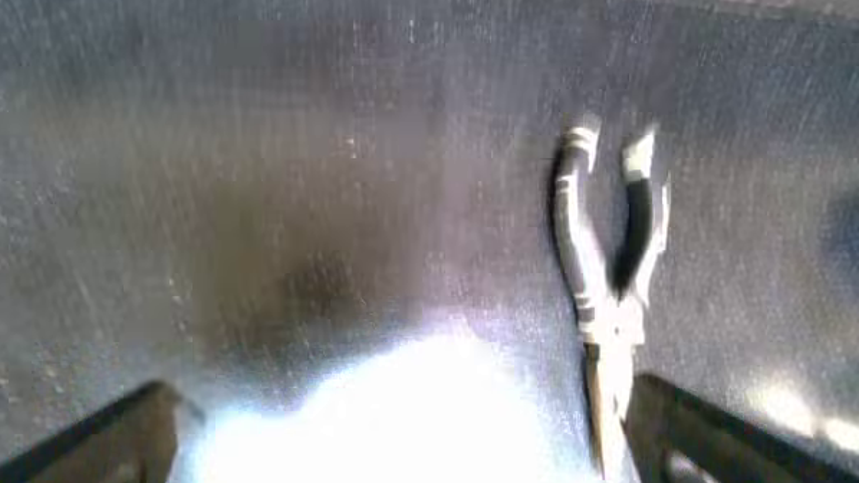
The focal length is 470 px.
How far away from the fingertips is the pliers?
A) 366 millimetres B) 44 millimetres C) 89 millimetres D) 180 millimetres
D
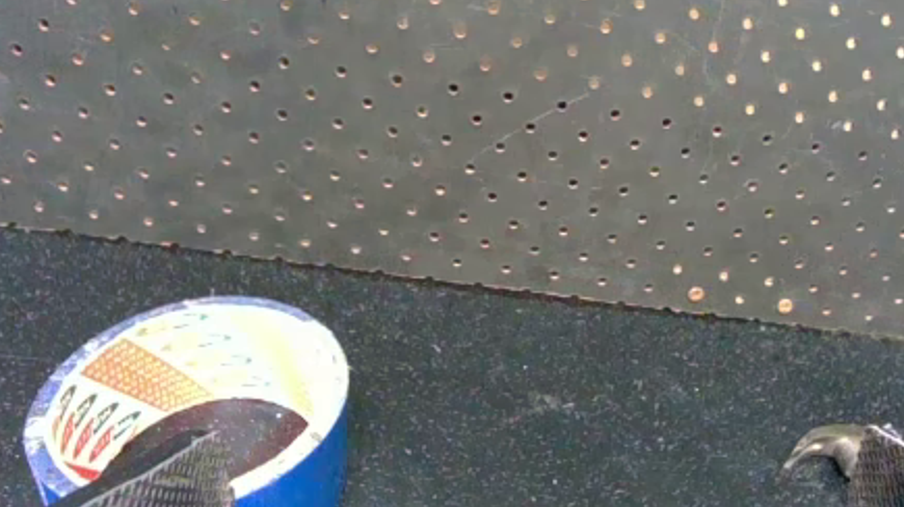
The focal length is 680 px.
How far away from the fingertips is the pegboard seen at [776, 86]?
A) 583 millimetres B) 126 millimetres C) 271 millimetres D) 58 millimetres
C
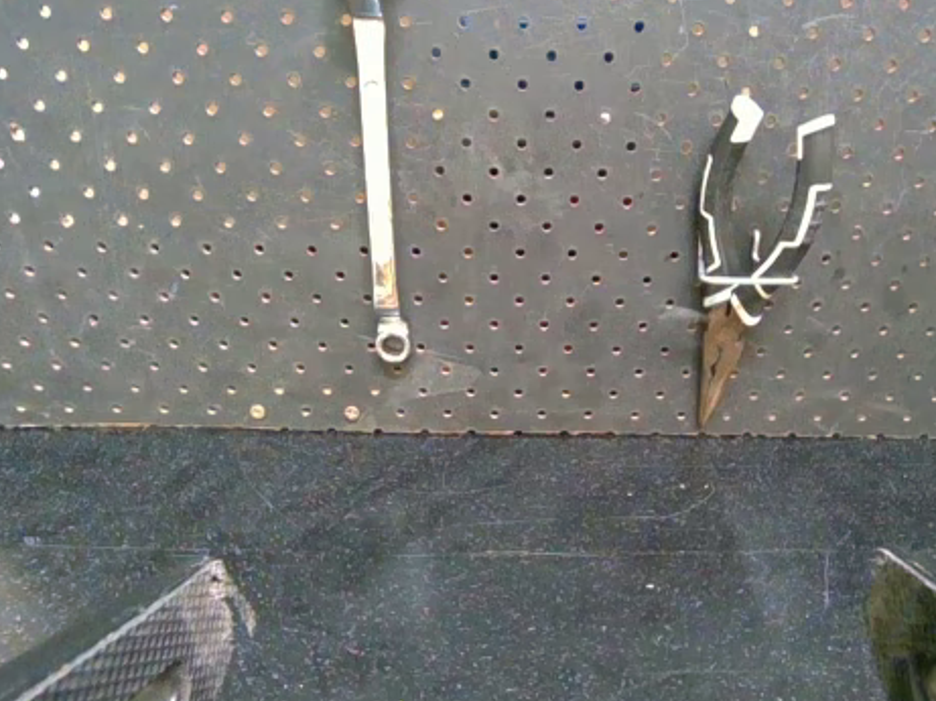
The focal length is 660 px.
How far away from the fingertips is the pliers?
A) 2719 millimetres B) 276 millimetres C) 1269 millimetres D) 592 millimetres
B
